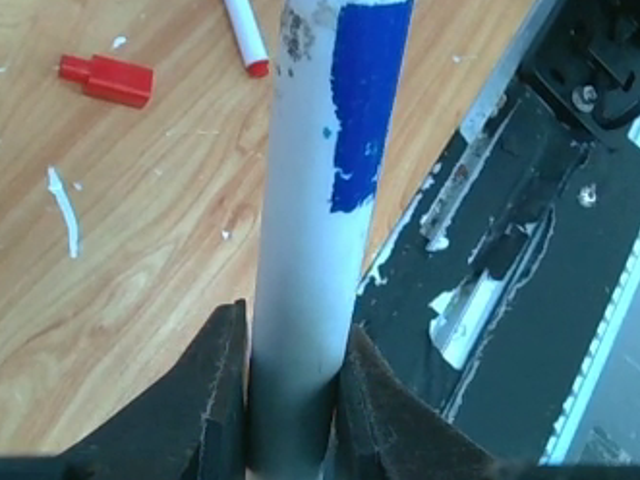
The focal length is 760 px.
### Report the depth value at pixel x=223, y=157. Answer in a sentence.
That's 30.3 cm.

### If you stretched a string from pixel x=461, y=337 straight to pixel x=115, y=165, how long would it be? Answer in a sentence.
They're about 16.7 cm apart.

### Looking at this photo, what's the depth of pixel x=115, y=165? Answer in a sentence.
It's roughly 28.1 cm from the lens.

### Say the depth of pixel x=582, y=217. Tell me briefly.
Approximately 38.6 cm.

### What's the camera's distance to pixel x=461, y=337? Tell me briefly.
Close to 34.0 cm.

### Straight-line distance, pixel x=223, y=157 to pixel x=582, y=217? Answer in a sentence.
That's roughly 19.2 cm.

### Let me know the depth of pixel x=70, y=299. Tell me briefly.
Depth: 26.5 cm.

